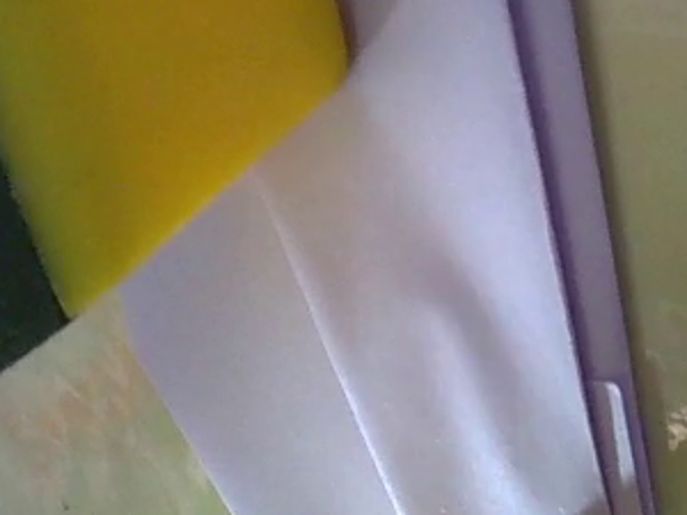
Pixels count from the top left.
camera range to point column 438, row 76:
8.6 cm
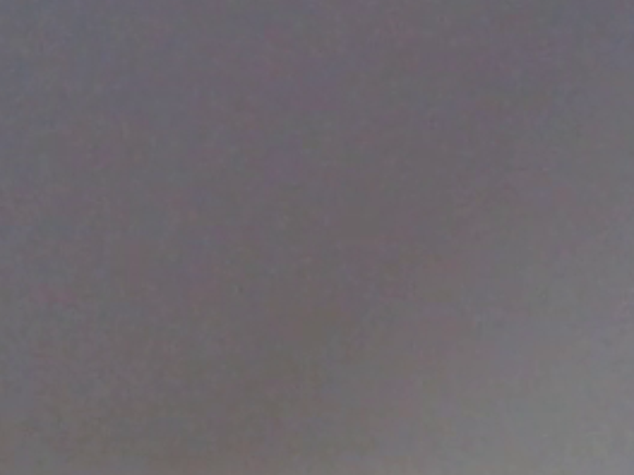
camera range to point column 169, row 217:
10.2 cm
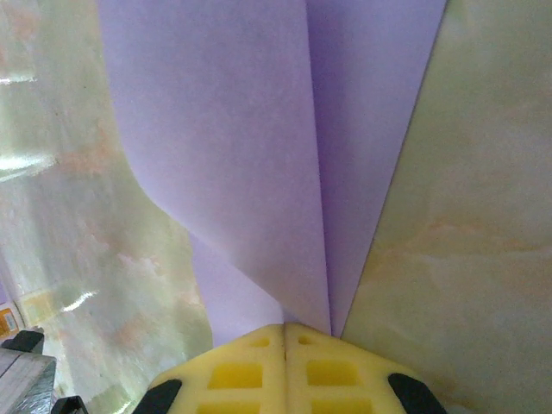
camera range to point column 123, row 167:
13.2 cm
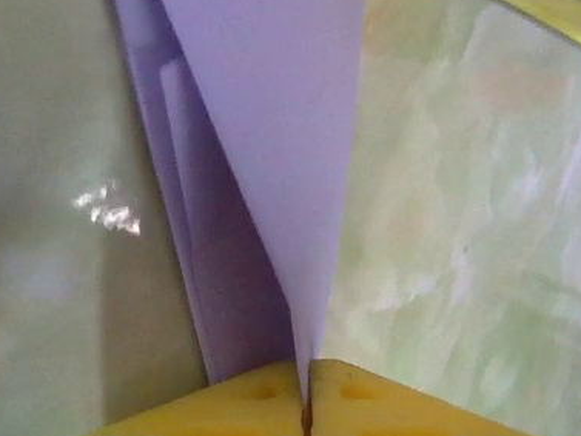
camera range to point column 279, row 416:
7.4 cm
